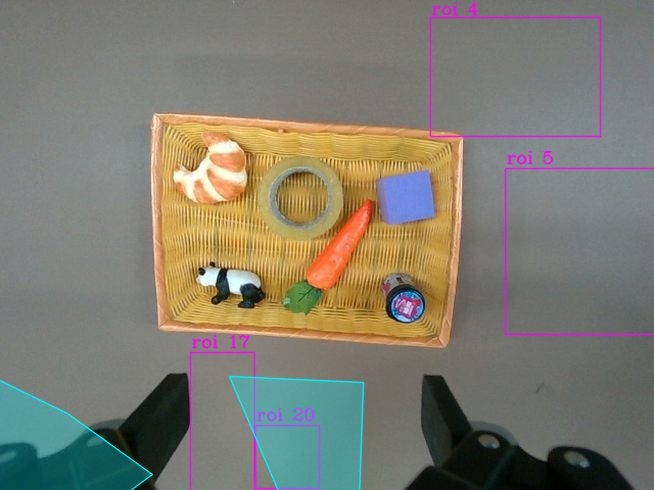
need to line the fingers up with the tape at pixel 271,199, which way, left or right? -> left
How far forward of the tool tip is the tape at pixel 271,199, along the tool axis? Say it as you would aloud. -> thirty-seven centimetres
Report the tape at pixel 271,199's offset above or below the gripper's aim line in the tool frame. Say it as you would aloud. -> ten centimetres up
